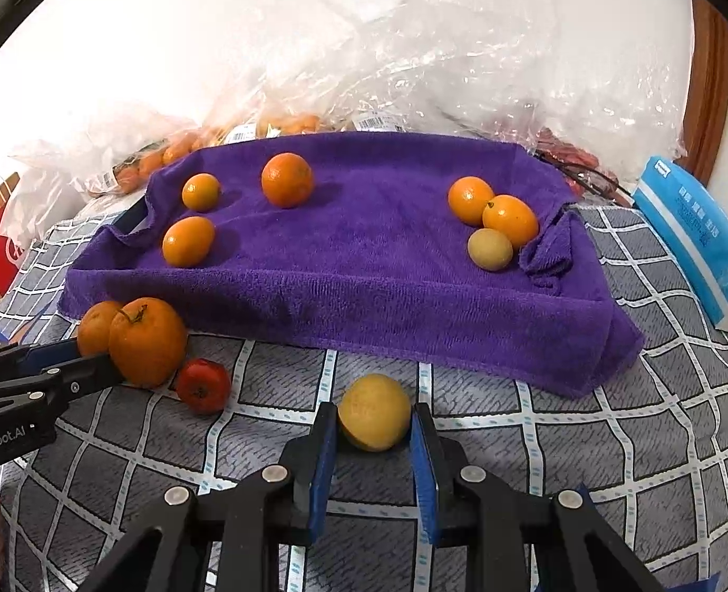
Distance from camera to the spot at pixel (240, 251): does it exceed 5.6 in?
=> yes
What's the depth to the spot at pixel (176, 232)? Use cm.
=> 18.1 cm
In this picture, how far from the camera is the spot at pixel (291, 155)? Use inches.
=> 8.7 in
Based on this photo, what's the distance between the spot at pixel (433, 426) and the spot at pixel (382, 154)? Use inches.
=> 9.5 in
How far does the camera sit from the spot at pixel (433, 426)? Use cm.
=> 9.6 cm
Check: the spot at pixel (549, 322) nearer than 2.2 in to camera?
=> no
